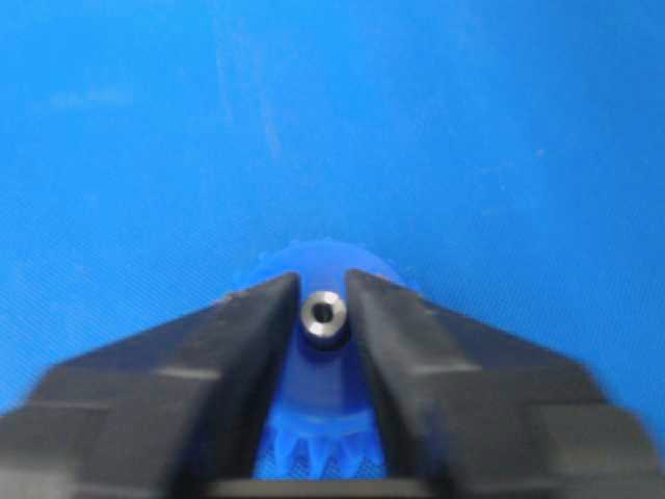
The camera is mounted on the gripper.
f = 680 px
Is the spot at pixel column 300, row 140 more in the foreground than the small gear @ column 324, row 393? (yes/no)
No.
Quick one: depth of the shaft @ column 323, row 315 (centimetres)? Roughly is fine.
16 centimetres.
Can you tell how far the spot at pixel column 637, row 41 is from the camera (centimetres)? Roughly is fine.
27 centimetres.
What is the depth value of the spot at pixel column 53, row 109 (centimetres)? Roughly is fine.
25 centimetres.
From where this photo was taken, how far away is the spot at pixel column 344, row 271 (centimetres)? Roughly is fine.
18 centimetres.
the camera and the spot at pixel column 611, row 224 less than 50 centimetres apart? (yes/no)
Yes.
